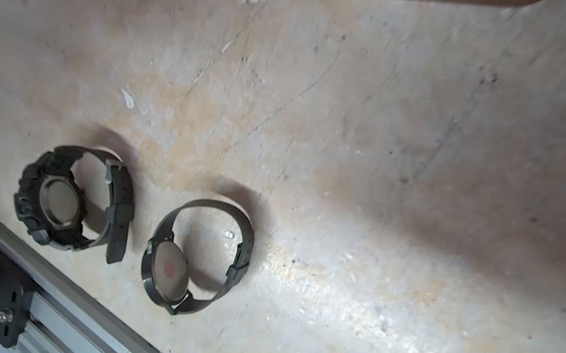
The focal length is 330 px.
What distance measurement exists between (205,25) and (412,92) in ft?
0.459

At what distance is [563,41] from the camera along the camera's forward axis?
15.6cm

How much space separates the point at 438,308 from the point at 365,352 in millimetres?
48

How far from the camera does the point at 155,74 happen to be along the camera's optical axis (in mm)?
242

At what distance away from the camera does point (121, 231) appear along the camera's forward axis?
0.776ft

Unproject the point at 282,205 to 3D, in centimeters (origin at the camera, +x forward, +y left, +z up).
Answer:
(20.5, 0.0, -1.8)

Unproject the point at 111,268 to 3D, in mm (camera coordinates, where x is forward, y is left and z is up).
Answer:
(259, 140, -71)

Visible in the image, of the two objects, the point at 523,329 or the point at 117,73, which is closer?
the point at 523,329

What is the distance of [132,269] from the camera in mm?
251

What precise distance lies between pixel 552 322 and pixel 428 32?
5.82 inches

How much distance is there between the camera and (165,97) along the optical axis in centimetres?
23.9

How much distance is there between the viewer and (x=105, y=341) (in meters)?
0.261

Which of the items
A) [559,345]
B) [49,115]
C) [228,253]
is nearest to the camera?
[559,345]

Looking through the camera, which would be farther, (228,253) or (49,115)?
(49,115)

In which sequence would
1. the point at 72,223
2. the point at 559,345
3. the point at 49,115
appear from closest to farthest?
the point at 559,345
the point at 72,223
the point at 49,115

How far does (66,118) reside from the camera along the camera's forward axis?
0.277 meters

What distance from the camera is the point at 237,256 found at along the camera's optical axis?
0.195 meters

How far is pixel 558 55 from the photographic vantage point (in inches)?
6.17

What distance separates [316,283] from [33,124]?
0.281 meters

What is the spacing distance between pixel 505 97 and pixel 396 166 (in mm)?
59

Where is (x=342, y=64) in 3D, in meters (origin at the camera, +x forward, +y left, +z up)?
(0.193, -0.034, 0.060)

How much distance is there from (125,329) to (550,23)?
326 millimetres

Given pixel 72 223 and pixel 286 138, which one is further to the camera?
pixel 72 223
